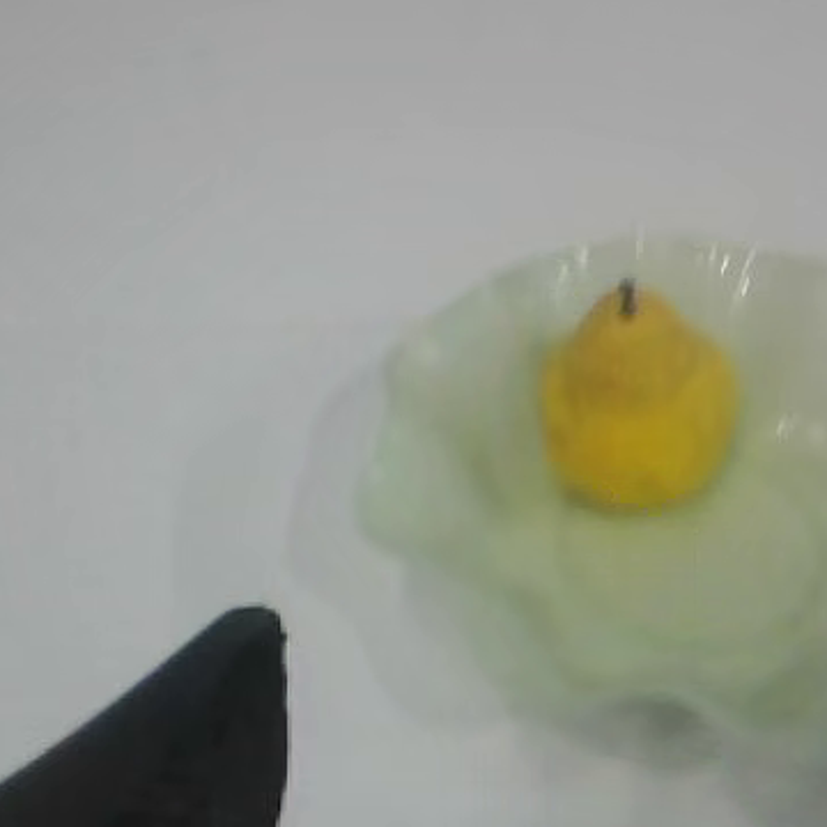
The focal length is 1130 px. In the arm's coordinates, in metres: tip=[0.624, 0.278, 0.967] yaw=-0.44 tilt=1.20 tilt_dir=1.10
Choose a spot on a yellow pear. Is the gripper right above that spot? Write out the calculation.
Yellow pear: pixel (632, 403)
Going straight down, the gripper lands: below the image
Error right in the image ~ 0.028 m
Error up in the image ~ 0.194 m
Image right, in the arm's axes = (cos(yaw), sin(yaw)) = (cos(-0.44), sin(-0.44)) = (0.905, -0.426)
Image up, in the arm's axes = (-sin(yaw), cos(yaw)) = (0.426, 0.905)
Move = error right * image right + error up * image up = 0.028 * (0.905, -0.426) + 0.194 * (0.426, 0.905) = (0.108, 0.164) m
Target = tip + move = (0.624, 0.278) + (0.108, 0.164) = (0.732, 0.442) m
Distance to move = sqrt(0.108**2 + 0.164**2) = 0.196 m
Lined up (within 0.02 m)? 0.196 >= 0.02, so no
